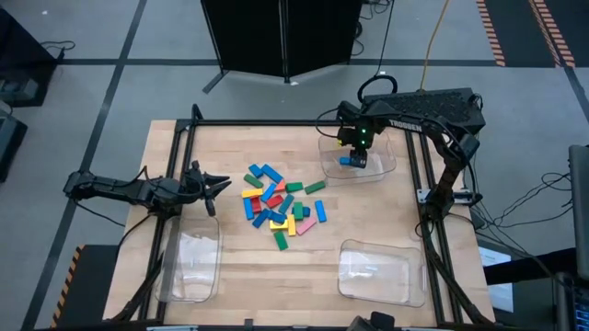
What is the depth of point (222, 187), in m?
0.909
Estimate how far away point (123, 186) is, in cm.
84.6
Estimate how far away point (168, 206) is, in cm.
85.5
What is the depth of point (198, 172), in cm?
84.8
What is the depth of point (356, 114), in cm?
87.6
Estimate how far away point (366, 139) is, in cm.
92.7
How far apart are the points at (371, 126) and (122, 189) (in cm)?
73.7
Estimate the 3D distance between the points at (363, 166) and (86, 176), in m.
0.836
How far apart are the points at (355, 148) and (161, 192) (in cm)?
61.1
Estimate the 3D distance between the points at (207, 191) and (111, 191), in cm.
26.6
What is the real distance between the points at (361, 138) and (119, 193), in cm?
74.3
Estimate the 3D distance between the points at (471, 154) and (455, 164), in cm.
4.1
